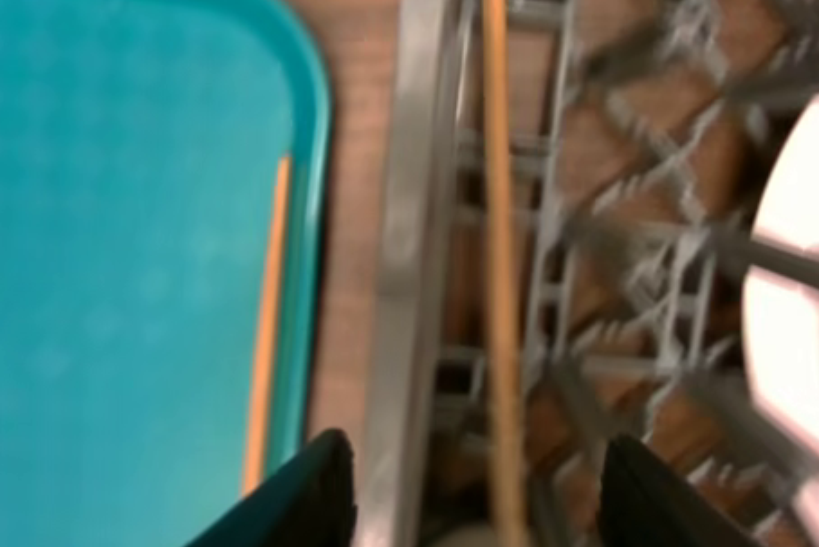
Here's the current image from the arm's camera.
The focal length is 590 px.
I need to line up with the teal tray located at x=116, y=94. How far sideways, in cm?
Left by 13.0 cm.
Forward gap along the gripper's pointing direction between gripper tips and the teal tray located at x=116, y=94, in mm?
140 mm.
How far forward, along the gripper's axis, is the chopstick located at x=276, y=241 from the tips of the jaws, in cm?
12.7 cm.
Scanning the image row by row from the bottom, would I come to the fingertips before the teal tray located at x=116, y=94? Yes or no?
Yes.
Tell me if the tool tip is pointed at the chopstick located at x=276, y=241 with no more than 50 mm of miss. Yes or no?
No.
